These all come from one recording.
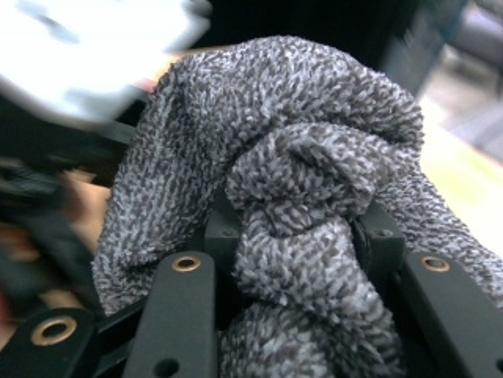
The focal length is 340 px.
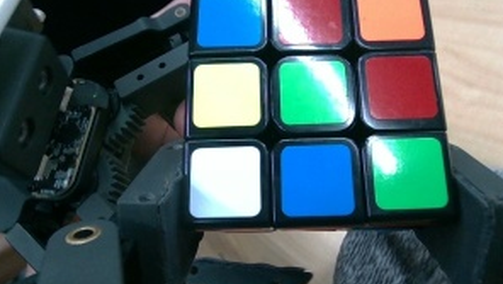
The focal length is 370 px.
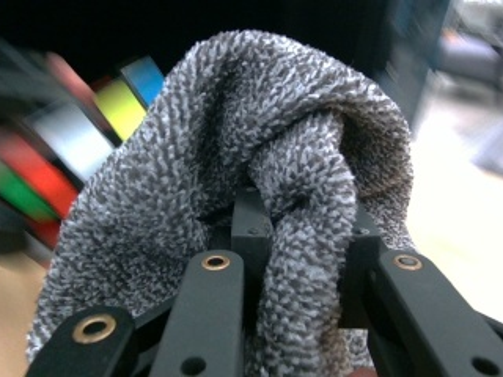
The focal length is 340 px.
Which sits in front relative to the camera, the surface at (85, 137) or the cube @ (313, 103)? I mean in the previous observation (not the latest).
The cube @ (313, 103)
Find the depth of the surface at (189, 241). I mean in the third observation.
9.6 cm
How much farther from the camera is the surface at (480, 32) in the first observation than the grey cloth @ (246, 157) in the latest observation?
240.6 cm
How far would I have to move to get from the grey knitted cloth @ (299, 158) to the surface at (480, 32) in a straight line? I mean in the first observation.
318.7 cm
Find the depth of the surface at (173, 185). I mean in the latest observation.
9.3 cm
